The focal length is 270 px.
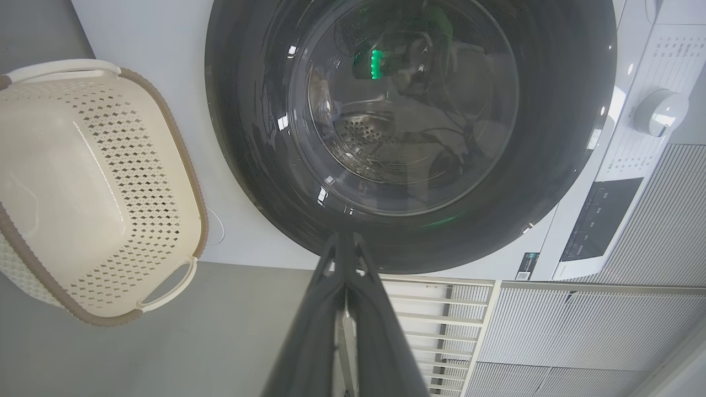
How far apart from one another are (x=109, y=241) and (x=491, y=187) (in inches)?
22.88

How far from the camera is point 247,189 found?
0.385m

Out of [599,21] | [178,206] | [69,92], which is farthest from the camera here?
[178,206]

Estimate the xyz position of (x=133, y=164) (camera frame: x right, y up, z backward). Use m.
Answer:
(-0.344, 0.045, -0.414)

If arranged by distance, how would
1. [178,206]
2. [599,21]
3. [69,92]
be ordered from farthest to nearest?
[178,206] → [69,92] → [599,21]

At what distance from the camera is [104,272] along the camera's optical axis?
38.0 cm

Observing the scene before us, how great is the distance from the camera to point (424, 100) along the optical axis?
35.2 centimetres

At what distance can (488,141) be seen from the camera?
0.337 m

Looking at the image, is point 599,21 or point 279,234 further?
point 279,234

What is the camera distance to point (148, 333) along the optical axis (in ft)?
1.549

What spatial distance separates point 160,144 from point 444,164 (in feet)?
1.362

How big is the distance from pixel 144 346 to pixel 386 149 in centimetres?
54.1

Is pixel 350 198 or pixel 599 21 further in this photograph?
pixel 350 198

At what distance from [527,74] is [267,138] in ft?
1.032

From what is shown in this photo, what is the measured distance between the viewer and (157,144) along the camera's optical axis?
0.397m

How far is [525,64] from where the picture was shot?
284 mm

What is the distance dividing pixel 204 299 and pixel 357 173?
1.611 feet

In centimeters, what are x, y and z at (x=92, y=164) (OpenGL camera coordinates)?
(-40.0, 4.5, -40.0)

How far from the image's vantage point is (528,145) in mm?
316

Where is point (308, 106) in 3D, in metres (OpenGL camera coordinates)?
(-0.062, 0.121, -0.376)

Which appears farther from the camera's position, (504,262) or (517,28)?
(504,262)

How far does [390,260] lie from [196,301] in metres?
0.465

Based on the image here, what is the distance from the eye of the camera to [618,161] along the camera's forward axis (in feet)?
1.086
